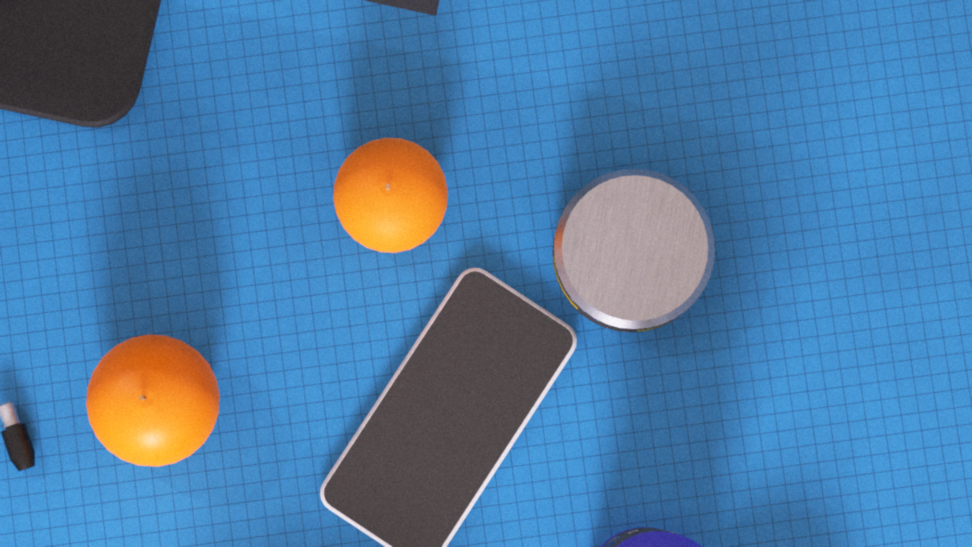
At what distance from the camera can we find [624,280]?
1.18m

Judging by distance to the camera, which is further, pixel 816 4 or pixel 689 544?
pixel 816 4

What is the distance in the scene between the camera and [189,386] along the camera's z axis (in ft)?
3.77

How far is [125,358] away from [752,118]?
1.185ft

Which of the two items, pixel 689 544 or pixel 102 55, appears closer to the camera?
pixel 689 544

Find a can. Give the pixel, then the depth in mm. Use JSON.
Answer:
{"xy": [633, 250], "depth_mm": 1178}

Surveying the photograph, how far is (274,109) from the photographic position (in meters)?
1.22

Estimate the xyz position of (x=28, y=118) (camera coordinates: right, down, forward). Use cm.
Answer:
(-24.9, -8.5, 121.9)

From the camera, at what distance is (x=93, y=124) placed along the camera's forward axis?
1.21m

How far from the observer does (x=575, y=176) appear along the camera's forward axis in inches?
47.90

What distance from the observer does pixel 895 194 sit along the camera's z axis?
1.22m

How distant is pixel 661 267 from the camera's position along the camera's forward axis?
117.7cm

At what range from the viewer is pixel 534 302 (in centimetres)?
120.4

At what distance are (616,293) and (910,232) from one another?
16.9 cm

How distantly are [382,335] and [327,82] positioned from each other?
0.14 m

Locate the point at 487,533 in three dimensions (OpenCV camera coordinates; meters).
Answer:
(0.001, 0.139, 1.199)

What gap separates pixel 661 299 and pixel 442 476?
0.15 m

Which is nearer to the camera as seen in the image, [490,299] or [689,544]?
[689,544]
